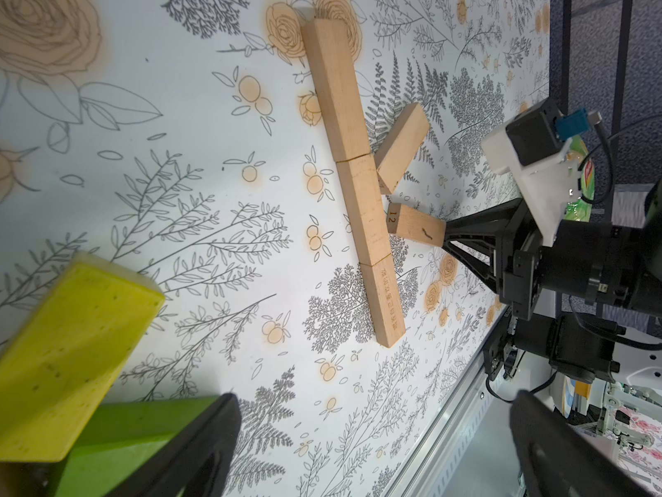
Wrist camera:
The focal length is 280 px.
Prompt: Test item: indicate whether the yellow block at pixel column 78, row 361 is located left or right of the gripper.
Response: left

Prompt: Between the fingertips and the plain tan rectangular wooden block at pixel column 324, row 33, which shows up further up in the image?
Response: the plain tan rectangular wooden block at pixel column 324, row 33

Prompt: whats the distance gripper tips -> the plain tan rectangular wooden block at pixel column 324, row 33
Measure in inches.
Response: 7.2 inches

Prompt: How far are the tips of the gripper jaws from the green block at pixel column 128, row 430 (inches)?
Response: 4.0 inches

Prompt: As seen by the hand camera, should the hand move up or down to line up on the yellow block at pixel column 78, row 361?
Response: up

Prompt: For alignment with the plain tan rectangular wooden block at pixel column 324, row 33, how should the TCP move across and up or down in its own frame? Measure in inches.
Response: left by 1.1 inches and up by 4.7 inches

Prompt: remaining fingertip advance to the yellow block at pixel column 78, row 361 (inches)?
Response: 0.2 inches

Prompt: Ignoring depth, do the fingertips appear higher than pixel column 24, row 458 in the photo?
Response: yes

